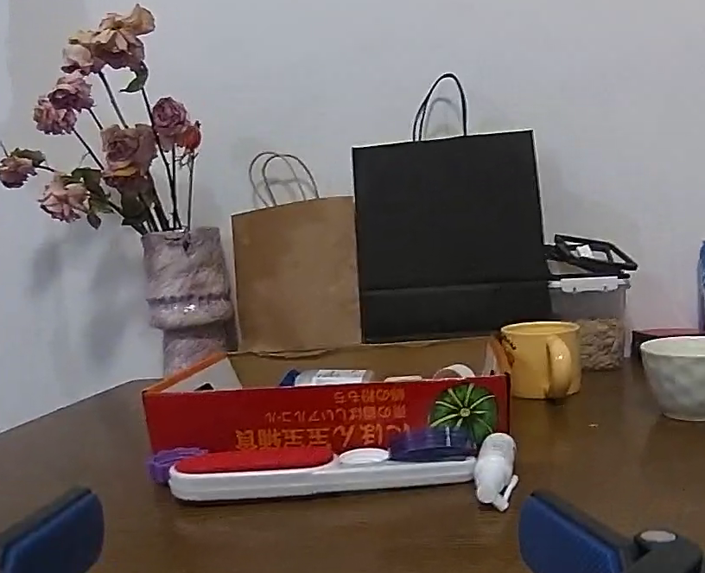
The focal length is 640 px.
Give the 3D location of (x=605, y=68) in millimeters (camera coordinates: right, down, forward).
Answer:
(384, -335, 887)

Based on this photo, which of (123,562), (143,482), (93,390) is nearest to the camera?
(123,562)

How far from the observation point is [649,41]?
86.6 cm

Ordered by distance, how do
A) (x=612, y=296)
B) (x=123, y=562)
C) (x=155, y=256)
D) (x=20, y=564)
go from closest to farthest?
(x=20, y=564)
(x=123, y=562)
(x=612, y=296)
(x=155, y=256)

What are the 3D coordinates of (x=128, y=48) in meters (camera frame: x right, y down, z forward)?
(-0.276, -0.305, 0.738)

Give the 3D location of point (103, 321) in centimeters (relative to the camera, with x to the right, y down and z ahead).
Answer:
(-45.5, 5.9, 111.6)

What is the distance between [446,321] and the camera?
0.856m

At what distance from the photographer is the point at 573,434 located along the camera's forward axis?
1.841ft

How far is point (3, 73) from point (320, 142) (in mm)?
708

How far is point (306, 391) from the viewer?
541 mm

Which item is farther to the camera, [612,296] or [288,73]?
[288,73]

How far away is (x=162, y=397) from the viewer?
22.08 inches

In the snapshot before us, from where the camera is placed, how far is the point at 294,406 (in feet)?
1.783

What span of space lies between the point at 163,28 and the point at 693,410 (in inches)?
39.58

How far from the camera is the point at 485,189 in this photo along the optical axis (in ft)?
2.744

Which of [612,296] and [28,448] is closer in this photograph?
[28,448]

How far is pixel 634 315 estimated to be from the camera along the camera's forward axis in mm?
907

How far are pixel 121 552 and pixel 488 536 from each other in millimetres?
241

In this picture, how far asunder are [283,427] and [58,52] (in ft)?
3.125

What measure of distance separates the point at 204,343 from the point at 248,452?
49.3cm

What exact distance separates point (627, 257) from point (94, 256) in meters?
0.894

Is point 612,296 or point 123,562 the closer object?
point 123,562

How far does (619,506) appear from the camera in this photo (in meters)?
0.390
